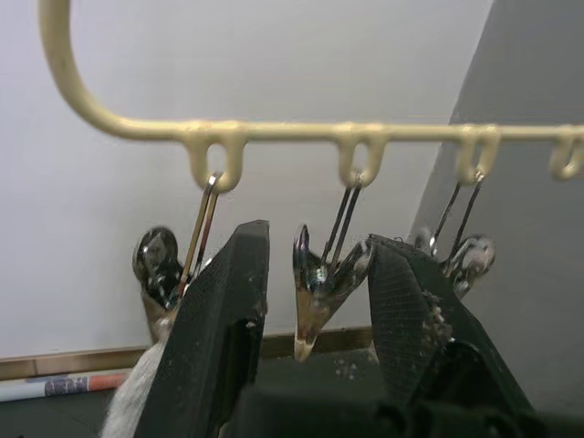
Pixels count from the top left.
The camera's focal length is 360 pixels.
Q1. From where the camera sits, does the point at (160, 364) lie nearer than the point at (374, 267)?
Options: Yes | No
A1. Yes

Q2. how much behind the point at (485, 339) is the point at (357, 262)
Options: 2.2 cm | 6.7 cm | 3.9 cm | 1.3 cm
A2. 3.9 cm

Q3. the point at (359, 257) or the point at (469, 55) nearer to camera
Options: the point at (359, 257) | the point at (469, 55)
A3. the point at (359, 257)

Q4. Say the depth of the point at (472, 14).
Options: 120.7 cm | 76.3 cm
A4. 76.3 cm

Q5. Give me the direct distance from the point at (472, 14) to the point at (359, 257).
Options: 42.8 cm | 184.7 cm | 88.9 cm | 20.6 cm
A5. 88.9 cm

